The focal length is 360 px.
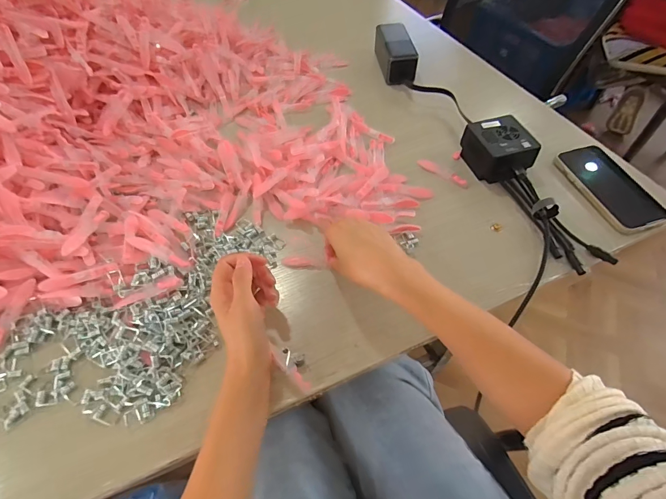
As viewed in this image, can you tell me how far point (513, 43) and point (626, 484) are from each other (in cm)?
173.5

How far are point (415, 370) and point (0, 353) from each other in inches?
17.75

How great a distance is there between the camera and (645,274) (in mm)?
1211

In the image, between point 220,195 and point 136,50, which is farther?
point 136,50

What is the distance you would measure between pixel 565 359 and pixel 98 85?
125.3cm

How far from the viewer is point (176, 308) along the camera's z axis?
0.39 m

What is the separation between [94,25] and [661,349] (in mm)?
1544

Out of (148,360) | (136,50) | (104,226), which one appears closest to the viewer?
(148,360)

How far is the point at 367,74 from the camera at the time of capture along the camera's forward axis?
66.7 cm

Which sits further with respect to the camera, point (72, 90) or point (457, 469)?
point (72, 90)

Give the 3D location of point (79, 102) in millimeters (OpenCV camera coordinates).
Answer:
(-377, -219, 540)

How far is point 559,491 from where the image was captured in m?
0.26

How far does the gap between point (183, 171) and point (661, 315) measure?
4.738 feet

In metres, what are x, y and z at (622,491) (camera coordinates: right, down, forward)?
(0.177, 0.148, 0.222)

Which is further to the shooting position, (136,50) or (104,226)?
(136,50)

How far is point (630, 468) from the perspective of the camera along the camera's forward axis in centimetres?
22.8

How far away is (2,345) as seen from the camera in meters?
0.38

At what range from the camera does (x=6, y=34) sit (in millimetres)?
471

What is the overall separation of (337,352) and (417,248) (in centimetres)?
16.0

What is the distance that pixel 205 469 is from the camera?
0.28 metres

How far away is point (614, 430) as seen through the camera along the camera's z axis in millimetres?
249

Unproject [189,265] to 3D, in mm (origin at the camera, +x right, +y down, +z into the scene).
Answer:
(-167, 18, 423)

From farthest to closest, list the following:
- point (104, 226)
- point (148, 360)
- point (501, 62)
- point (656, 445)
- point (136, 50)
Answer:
point (501, 62)
point (136, 50)
point (104, 226)
point (148, 360)
point (656, 445)
